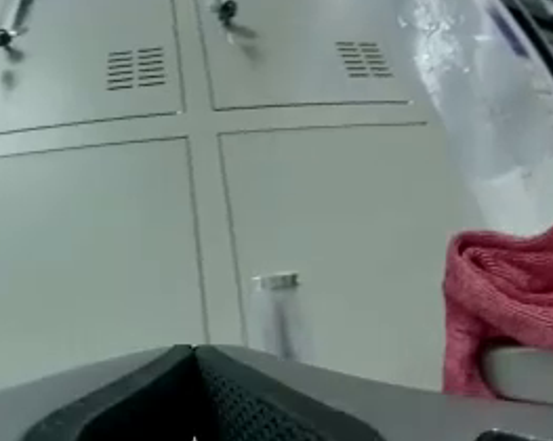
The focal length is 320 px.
the spot at pixel (89, 162) distance to camera (centimeters): 26.8
the spot at pixel (247, 22) distance to camera (centimeters): 37.4
the spot at pixel (47, 368) distance to camera (centimeters): 20.7
the spot at pixel (278, 320) distance to camera (centimeters): 27.5
